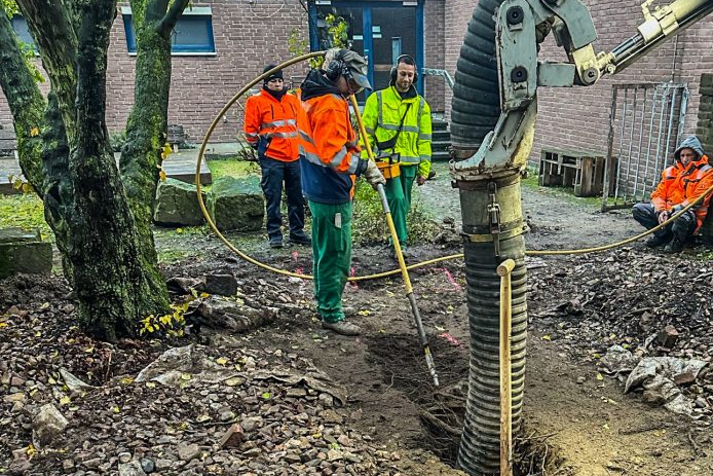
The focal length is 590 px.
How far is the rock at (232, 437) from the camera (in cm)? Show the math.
Opposite edges: (241, 425), (219, 448)
Real span ≈ 16.8 cm
Span in the image = √((241 − 219)² + (448 − 425)²) = 32 px
Depth = focal length × real span ÷ span in the image = 590 × 16.8 ÷ 32 = 309.8 cm
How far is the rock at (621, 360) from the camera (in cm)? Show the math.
Opposite edges: (603, 354), (632, 370)
Real span ≈ 26.3 cm
Span in the image = √((632 − 603)² + (370 − 354)²) = 33 px
Depth = focal length × real span ÷ span in the image = 590 × 26.3 ÷ 33 = 470.2 cm
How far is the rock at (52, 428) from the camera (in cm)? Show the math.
Opposite edges: (45, 404), (45, 446)
Real span ≈ 21.8 cm
Span in the image = 446 − 404 = 42 px
Depth = focal length × real span ÷ span in the image = 590 × 21.8 ÷ 42 = 306.2 cm
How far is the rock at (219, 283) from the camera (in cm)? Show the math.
Opposite edges: (202, 284), (237, 288)
Real span ≈ 31.7 cm
Span in the image = √((237 − 202)² + (288 − 284)²) = 35 px
Depth = focal length × real span ÷ span in the image = 590 × 31.7 ÷ 35 = 534.4 cm
